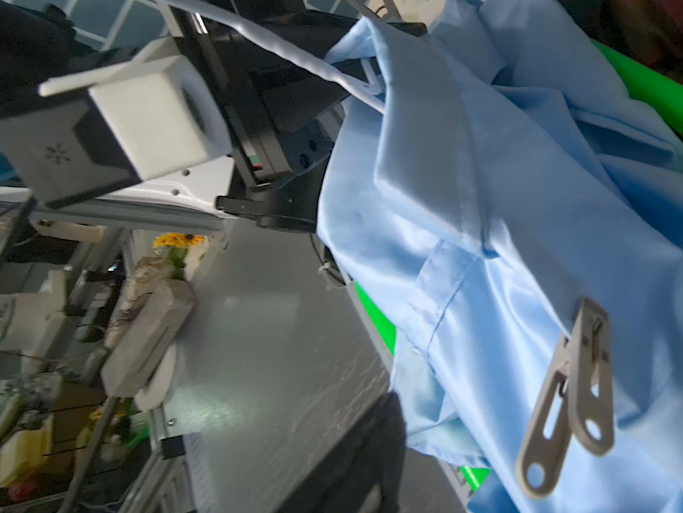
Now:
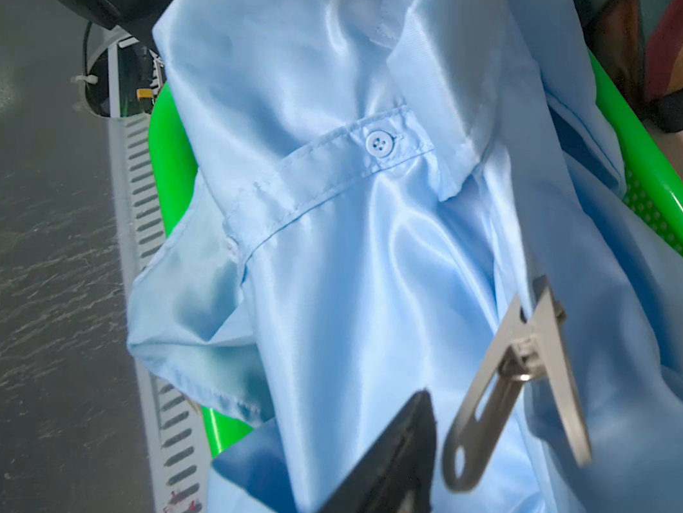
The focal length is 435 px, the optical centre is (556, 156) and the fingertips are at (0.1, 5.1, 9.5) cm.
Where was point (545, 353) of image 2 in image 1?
[571, 370]
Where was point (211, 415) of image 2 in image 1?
[468, 471]
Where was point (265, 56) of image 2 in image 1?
[381, 210]
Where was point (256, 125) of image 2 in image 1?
[395, 262]
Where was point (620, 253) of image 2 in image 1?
out of view
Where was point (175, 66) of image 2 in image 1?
[337, 249]
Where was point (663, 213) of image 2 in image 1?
out of view
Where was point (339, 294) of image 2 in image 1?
[491, 356]
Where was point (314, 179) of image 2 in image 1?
[441, 281]
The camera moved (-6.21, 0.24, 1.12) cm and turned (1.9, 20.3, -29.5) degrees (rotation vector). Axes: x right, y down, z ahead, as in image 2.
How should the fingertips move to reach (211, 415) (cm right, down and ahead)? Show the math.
Same point in image 1: (468, 471)
Lens distortion: small, but non-square pixels can throw off triangulation
Depth by eye ≈ 20.9 cm
Right of the camera ≈ -16.7 cm
Down from the camera ≈ 11.6 cm
From the fingertips = (right, down, depth) - fingertips = (-16.7, 11.6, 20.9) - (0.1, 5.1, 9.5) = (-16.8, 6.5, 11.4) cm
Would the fingertips close on that exact spot? no
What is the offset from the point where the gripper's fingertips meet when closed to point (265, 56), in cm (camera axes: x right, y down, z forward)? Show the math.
Same point in image 1: (381, 210)
Lens distortion: small
With the camera's turn undone = (381, 210) rotated by (-1.9, -20.3, 29.5) degrees = (159, 76)
Disparity in x = 159 - 265 = -106 px
Pixels from centre = 159 - 556 = -397 px
Depth = (focal length * move right - pixels from centre * move ahead) / disparity = (435 * (-6.21) - (-397) * 1.12) / (-106) = (-2701.35 - (-444.64)) / (-106) = -2256.71 / (-106) = 21.3 cm
Right of the camera ≈ -14.3 cm
Down from the camera ≈ -4.6 cm
From the fingertips = (right, down, depth) - fingertips = (-14.3, -4.6, 21.3) - (0.1, 5.1, 9.5) = (-14.4, -9.7, 11.8) cm
Would the fingertips close on that exact spot? no
